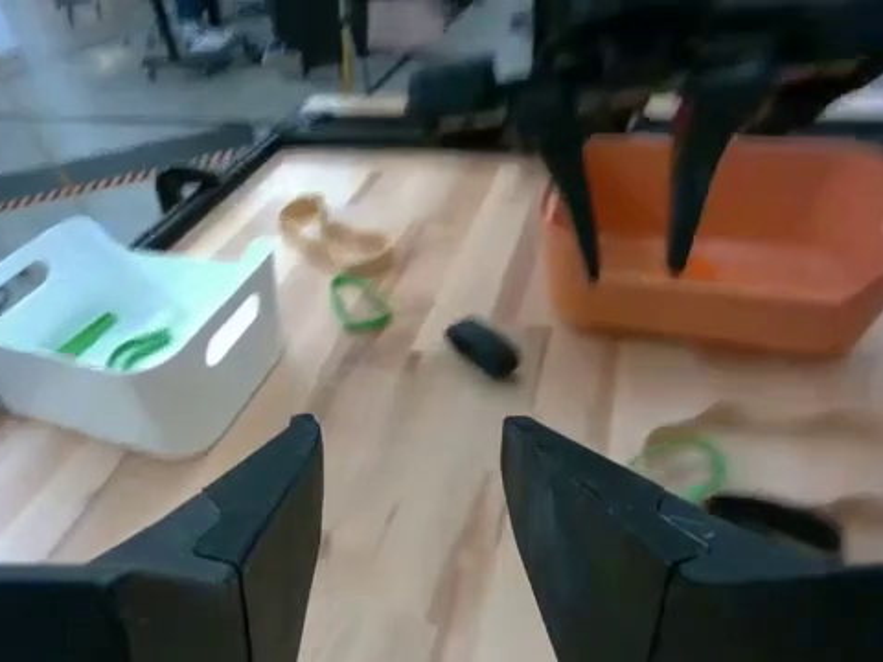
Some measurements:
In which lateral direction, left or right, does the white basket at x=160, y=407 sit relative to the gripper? Going by the photo, left.
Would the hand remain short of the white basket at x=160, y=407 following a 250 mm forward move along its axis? no
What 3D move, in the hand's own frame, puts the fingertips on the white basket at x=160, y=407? Move the gripper 119 mm to the left, 91 mm down and 194 mm forward.
